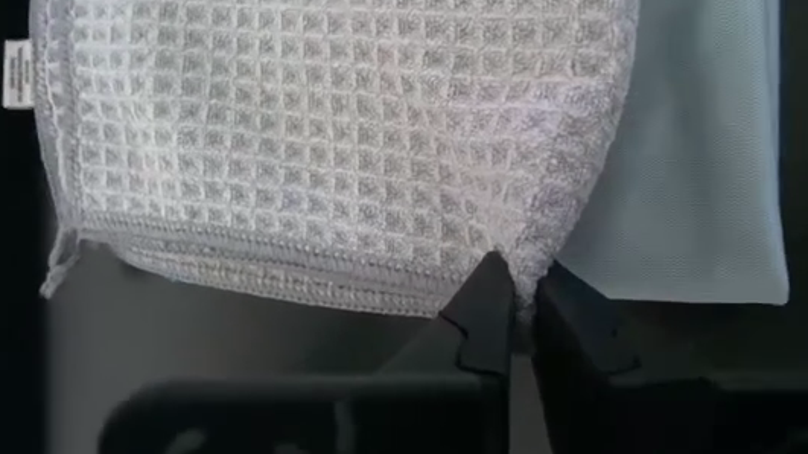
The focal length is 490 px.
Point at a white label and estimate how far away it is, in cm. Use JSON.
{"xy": [15, 102], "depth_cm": 18.2}
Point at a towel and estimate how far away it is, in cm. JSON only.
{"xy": [334, 79], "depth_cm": 12.0}
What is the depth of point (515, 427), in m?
0.129
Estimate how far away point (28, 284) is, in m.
0.191
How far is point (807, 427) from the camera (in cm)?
3.6
